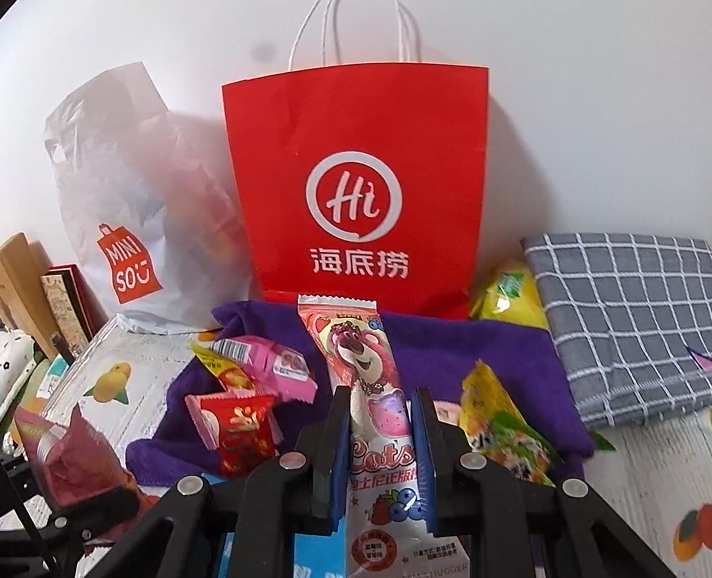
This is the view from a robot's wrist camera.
what is distance of the surface at 167,152 to the camera
Round it.
Answer:
29 cm.
Which one is less deep in the scene, the surface at 131,337 or the surface at 282,195?
Answer:
The surface at 282,195.
Camera distance of the surface at 290,276? Round it.
Answer:
35 cm.
What's the distance to the surface at 607,226 from the camera position? Round it.
Answer:
34 cm.
